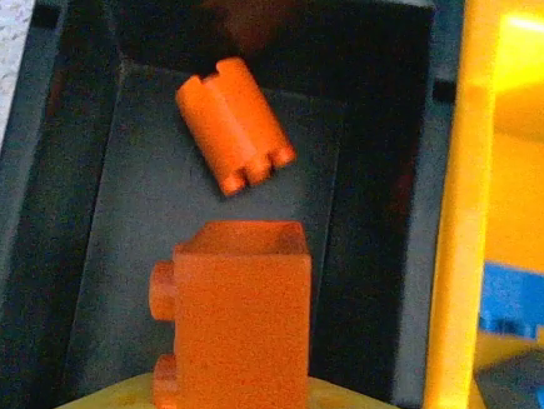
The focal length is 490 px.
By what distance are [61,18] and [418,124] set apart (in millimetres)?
102

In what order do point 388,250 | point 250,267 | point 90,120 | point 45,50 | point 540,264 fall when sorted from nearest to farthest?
point 250,267 < point 45,50 < point 388,250 < point 90,120 < point 540,264

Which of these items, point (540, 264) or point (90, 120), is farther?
point (540, 264)

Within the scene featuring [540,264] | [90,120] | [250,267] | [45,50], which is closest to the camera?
[250,267]

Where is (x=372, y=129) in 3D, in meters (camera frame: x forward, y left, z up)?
(0.179, -0.035, 0.027)

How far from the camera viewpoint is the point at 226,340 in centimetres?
7.0

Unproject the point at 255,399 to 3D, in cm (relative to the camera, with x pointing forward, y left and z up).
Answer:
(7.2, 0.2, -2.9)

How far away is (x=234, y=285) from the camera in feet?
0.225

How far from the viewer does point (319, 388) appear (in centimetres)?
8.4

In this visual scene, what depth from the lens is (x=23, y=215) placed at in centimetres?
12.0

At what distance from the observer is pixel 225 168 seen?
0.179 meters

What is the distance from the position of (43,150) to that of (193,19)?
0.235ft

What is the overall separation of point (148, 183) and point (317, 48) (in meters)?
0.085

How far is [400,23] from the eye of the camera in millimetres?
154

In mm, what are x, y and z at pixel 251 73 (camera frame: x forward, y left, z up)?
(201, 9, 53)

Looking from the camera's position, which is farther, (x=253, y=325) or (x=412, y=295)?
(x=412, y=295)

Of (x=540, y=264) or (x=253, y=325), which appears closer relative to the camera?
(x=253, y=325)

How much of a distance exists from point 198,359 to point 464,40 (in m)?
0.122

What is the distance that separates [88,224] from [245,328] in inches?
5.38

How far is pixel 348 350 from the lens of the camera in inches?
6.42

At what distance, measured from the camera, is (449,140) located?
0.460 feet

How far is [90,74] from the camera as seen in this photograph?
159mm

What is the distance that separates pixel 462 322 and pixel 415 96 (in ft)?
0.213
